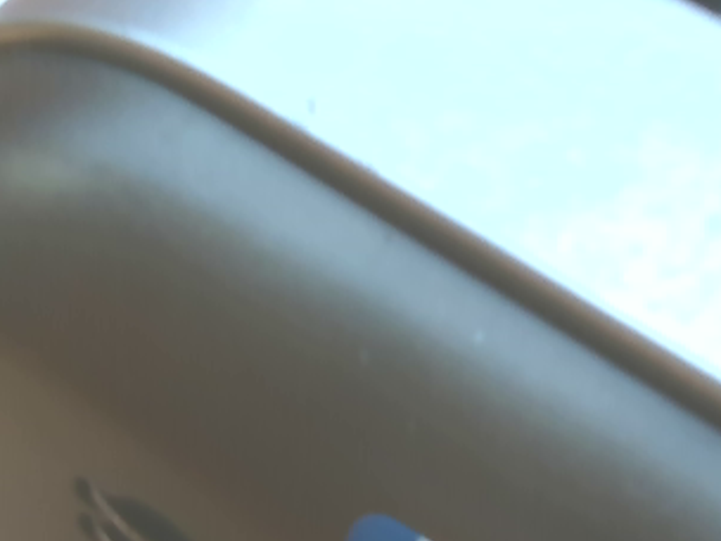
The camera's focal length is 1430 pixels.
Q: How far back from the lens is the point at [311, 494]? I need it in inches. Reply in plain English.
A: 5.1 in, roughly.
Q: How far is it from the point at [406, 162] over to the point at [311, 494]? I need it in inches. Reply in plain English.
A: Roughly 1.2 in.
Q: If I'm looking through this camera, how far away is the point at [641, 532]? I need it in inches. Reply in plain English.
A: It's roughly 4.6 in from the lens.
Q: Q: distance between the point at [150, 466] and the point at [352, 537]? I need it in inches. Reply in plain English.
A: Best guess: 0.9 in.
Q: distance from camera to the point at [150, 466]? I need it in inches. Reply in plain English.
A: About 5.5 in.
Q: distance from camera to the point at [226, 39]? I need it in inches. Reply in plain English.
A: About 5.4 in.
